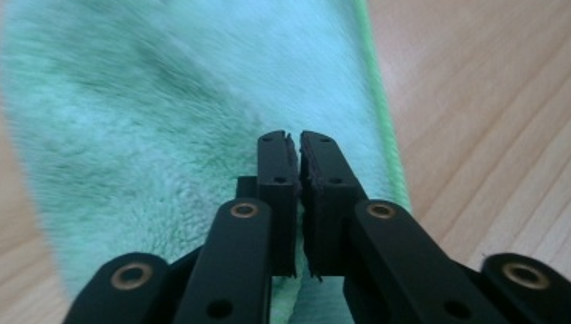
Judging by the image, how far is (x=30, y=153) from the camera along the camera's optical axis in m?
0.115

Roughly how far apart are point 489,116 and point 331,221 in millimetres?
96

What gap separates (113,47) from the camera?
0.127 metres

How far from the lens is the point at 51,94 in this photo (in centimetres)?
12.0

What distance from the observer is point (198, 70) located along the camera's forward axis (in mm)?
128

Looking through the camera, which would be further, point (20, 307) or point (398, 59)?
point (398, 59)

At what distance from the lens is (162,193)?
0.111 meters

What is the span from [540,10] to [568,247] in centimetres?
10.3

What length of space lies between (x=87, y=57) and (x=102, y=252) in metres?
0.074

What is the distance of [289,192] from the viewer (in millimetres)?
80

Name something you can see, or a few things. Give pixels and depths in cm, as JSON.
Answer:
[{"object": "cloth", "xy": [161, 111], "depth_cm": 12.1}]

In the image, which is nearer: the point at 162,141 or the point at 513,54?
the point at 162,141

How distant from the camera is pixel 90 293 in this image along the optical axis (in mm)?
53

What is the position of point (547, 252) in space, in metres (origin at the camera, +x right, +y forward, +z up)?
(0.093, 0.121, -0.032)

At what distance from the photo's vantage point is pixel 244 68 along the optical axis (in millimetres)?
131

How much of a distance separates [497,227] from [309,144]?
0.079 m

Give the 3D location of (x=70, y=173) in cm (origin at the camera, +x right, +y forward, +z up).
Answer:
(-7.4, 11.2, -0.4)
